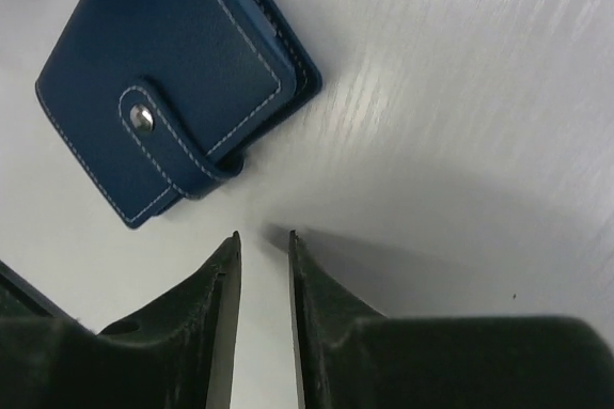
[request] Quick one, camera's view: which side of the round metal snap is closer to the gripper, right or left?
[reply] right
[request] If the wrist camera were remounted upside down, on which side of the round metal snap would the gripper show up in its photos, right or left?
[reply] left
